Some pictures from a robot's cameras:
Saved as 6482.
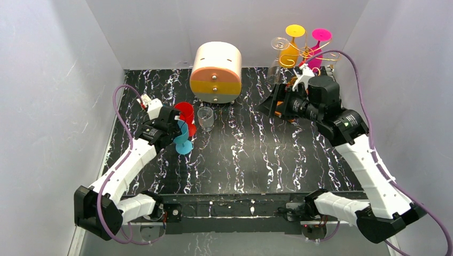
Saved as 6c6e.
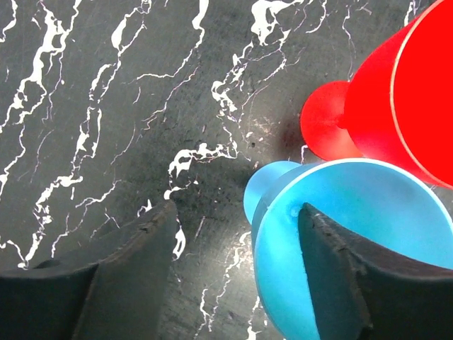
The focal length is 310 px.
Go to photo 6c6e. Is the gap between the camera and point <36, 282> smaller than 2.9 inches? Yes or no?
Yes.
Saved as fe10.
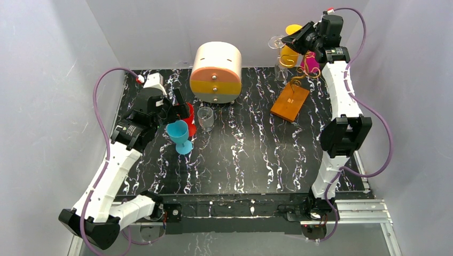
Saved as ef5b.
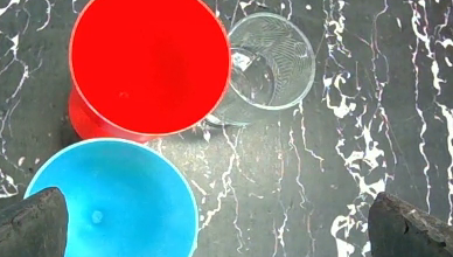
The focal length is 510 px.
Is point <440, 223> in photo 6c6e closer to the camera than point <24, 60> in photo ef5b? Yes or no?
Yes.
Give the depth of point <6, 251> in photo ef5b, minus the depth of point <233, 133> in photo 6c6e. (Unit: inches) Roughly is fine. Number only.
-7
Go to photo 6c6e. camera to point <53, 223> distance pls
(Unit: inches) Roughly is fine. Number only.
11
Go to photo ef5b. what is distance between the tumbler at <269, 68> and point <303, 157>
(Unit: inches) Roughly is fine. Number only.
4
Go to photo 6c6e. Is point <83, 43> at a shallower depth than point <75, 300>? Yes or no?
No.
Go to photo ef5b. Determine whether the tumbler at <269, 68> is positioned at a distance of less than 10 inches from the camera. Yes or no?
No.
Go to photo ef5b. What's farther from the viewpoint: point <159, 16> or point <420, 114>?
point <420, 114>
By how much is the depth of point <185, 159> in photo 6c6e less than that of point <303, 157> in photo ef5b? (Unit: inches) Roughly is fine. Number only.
7
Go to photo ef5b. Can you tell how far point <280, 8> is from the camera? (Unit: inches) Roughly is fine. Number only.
19
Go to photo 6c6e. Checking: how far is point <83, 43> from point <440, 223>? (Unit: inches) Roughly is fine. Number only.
12
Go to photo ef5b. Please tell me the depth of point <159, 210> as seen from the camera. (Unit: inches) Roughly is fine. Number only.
12
